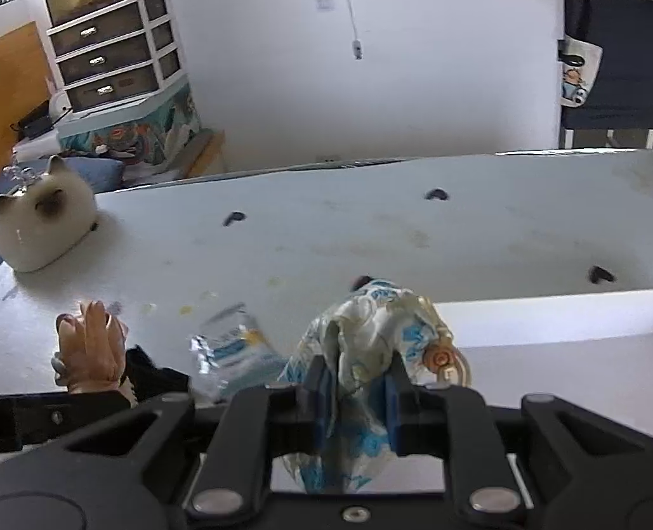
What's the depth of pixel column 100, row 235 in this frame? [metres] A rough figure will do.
0.64 metres

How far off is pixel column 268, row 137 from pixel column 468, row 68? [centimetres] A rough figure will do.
67 centimetres

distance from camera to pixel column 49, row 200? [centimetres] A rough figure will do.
58 centimetres

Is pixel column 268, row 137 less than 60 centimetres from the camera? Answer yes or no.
no

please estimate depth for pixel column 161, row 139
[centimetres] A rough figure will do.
125 centimetres

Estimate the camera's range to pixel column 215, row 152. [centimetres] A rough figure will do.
146 centimetres

